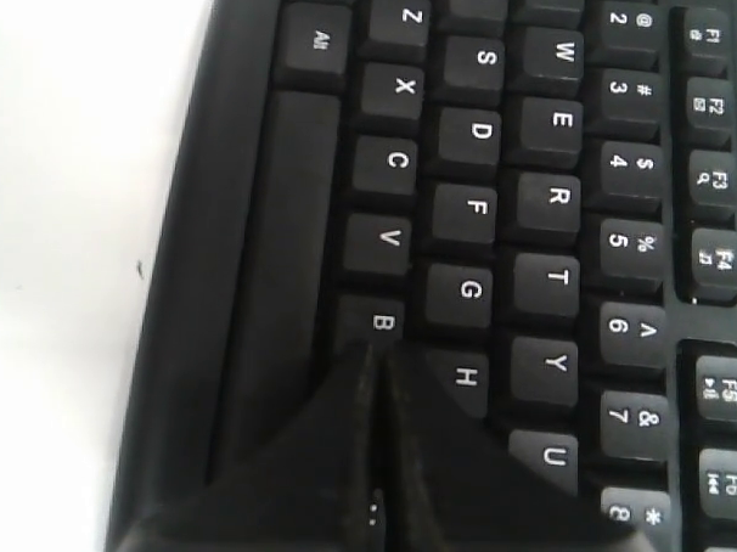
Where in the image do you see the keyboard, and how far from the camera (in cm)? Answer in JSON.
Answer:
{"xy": [471, 140], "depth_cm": 14.1}

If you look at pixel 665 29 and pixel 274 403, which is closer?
pixel 274 403

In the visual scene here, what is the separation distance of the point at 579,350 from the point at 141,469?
3.84 inches

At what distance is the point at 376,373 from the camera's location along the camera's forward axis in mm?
103

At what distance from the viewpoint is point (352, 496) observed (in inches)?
2.51

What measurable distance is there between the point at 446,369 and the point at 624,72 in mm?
85

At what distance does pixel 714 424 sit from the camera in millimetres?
130

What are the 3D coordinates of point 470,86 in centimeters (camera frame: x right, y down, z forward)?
(2.5, -4.6, 14.3)

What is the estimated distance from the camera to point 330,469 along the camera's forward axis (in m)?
0.071

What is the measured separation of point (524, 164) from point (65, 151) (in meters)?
0.117

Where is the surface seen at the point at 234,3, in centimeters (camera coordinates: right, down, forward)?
(-3.4, -7.0, 15.1)

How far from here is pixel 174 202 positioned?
144 mm

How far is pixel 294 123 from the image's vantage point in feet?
0.463

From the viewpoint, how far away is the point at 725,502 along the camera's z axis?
126 mm

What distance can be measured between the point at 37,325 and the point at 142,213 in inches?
1.43

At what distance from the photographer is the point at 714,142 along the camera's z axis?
14.5cm
